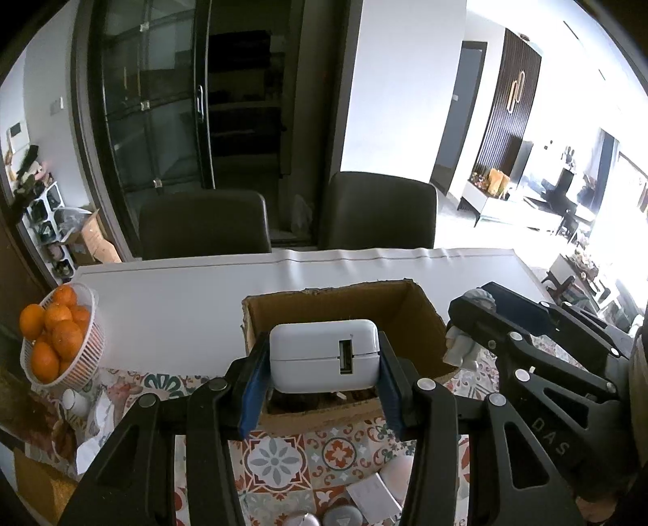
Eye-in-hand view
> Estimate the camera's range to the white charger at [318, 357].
Estimated at 8.6 centimetres.
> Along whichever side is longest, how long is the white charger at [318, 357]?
I make the white charger at [318, 357] about 4.1 centimetres.
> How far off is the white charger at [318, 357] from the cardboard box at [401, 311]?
About 31.4 centimetres apart.
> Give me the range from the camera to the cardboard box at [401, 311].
I'd say 37.2 centimetres.
